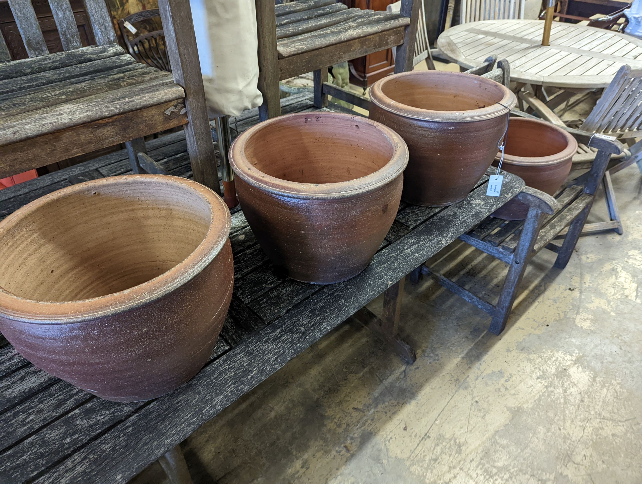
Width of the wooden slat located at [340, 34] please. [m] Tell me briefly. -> I'd say 0.06 m.
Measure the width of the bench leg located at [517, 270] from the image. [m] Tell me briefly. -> My estimate is 0.05 m.
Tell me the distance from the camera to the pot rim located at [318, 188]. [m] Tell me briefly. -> Approximately 1.30 m.
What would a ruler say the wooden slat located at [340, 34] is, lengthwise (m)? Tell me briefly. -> Estimated 0.44 m.
